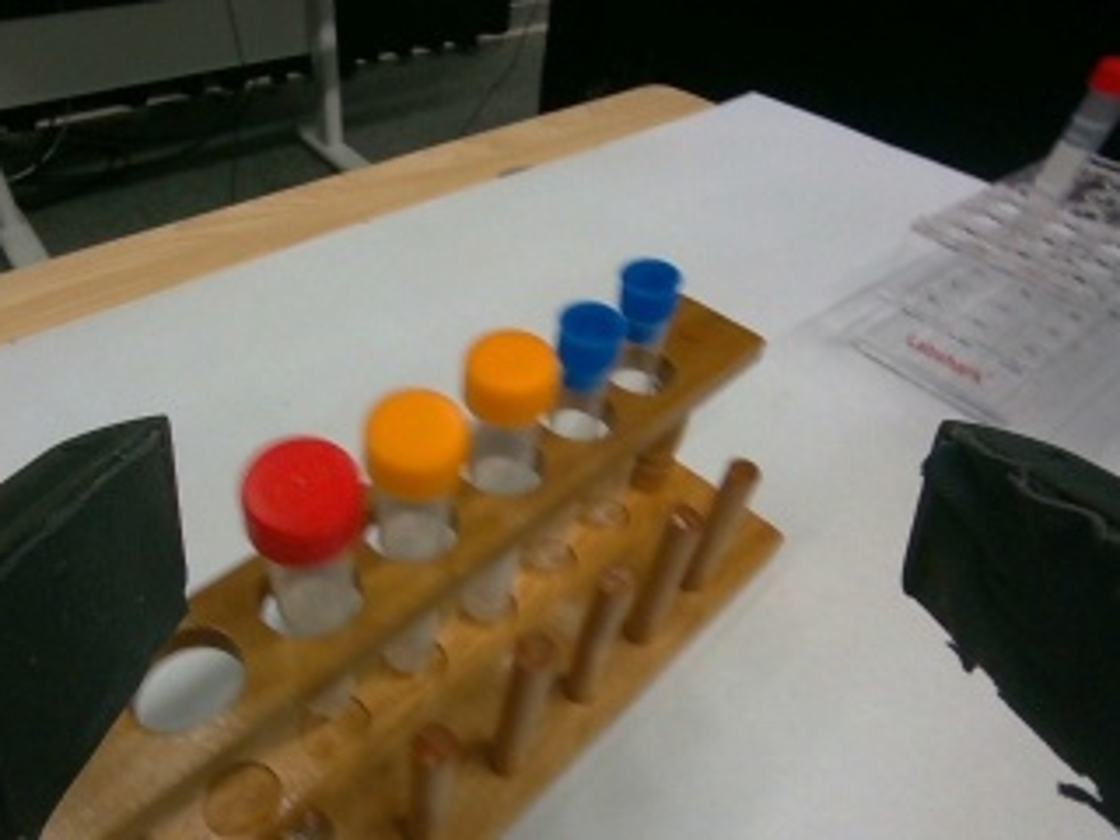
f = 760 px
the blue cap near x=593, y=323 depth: 184 mm
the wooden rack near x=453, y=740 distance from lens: 161 mm
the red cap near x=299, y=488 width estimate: 19 mm
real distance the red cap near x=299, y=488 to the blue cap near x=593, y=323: 89 mm
